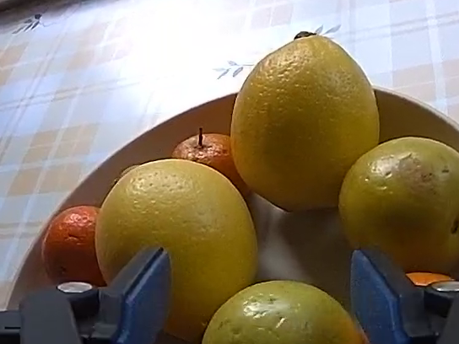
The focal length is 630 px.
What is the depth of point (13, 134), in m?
0.372
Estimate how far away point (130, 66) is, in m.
0.380
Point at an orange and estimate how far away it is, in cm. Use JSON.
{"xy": [70, 238], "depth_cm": 23.2}
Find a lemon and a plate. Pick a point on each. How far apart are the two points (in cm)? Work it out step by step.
Lemon: at (304, 115), depth ≈ 21.2 cm
Plate: at (299, 245), depth ≈ 23.5 cm
Offset across the image ≈ 5.0 cm
Depth offset = 23.5 − 21.2 = 2.3 cm
Distance = √(offset across the image² + depth offset²) = √(5.0² + 2.3²) = 5.5 cm
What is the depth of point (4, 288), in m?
0.278
